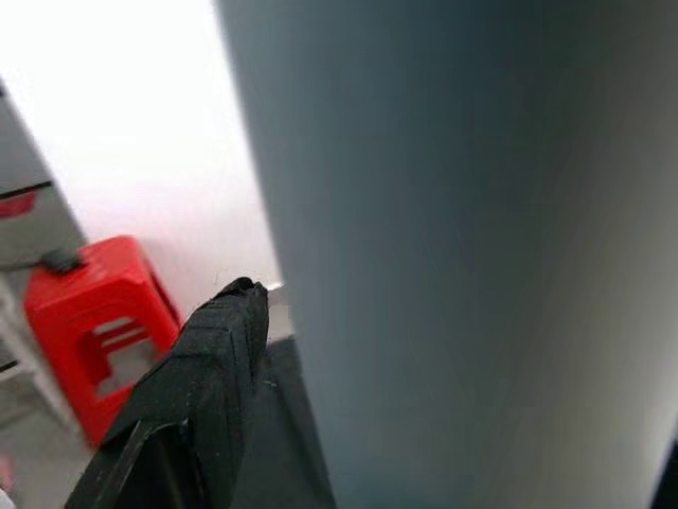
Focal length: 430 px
If you measured from the camera, would the point at (x=40, y=333) or the point at (x=620, y=39) be closer?
point at (x=620, y=39)
Report the depth value at the point at (x=375, y=120). I need it in cm. Digits only.
3.4
Depth of the point at (x=625, y=194) from the viewer in cm? Digits only.
3.3
How far apart are the point at (x=600, y=259) and the point at (x=625, y=194) in real space, point to point in cm? Digits only.
0.6
how far is the point at (x=620, y=39) from the point at (x=40, y=333) in real life
I need it in cm. Digits only.
94.5
Nearer to camera: the point at (x=638, y=68), or the point at (x=88, y=18)?
point at (x=638, y=68)
